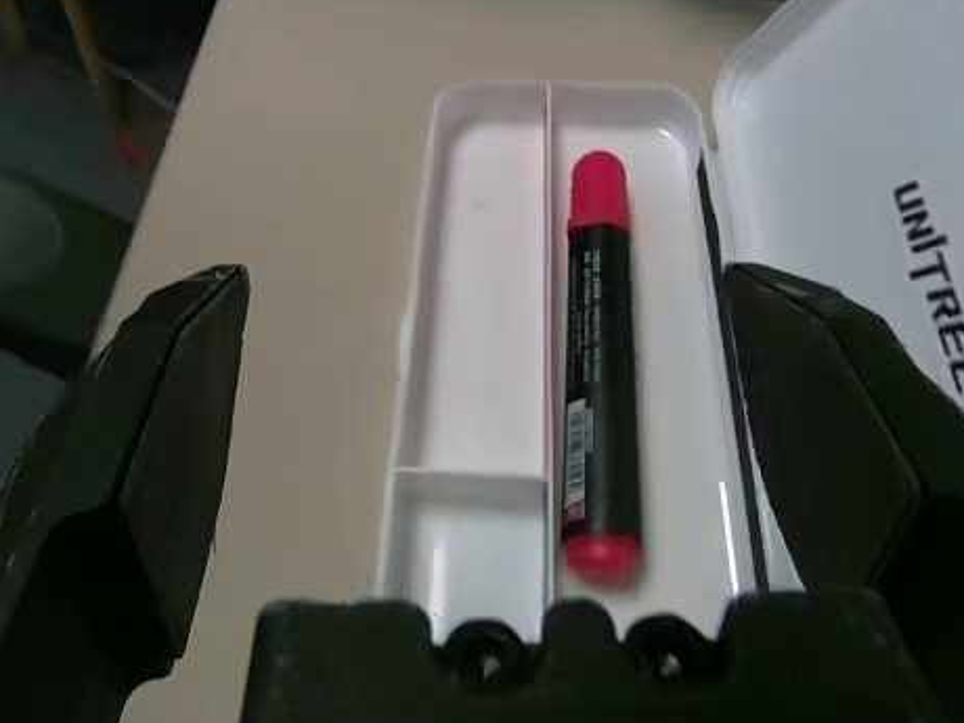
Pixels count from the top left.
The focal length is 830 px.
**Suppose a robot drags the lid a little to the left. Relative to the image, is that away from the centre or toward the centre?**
toward the centre

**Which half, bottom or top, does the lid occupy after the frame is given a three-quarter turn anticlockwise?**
bottom

